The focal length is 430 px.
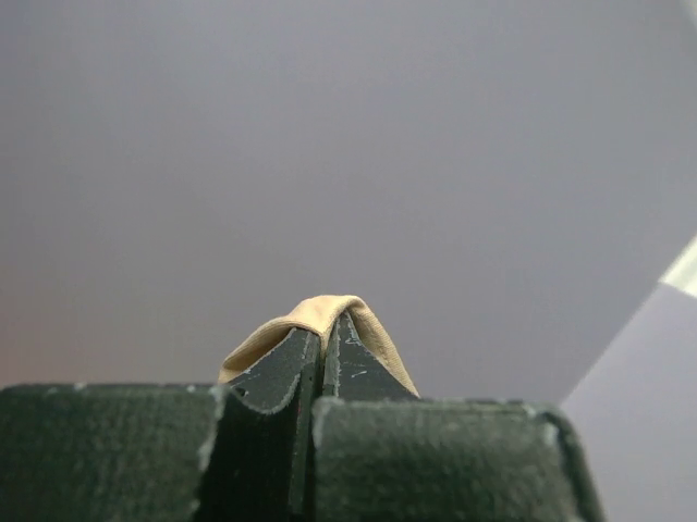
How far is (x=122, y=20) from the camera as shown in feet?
1.533

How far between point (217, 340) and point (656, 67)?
2.406 ft

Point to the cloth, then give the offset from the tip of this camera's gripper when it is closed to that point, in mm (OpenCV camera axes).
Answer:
(321,315), offset (-2, -2, -18)

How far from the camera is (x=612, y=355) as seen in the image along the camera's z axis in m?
0.786

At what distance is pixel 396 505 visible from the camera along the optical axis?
2.9 cm

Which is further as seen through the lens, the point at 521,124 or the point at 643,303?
the point at 643,303

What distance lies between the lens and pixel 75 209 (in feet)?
1.780

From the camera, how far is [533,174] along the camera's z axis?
24.21 inches

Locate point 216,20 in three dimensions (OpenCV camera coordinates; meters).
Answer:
(-0.149, -0.278, 0.480)

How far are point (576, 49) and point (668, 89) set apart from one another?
0.526 feet

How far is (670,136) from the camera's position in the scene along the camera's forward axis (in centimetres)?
62.1

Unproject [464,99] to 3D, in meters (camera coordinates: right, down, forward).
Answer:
(0.154, -0.216, 0.557)

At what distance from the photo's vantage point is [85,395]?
0.034 metres

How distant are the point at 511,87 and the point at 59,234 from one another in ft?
2.045

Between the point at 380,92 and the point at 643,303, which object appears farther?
the point at 643,303

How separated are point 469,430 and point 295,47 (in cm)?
54.9

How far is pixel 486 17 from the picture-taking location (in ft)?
1.709

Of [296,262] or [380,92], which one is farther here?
[296,262]
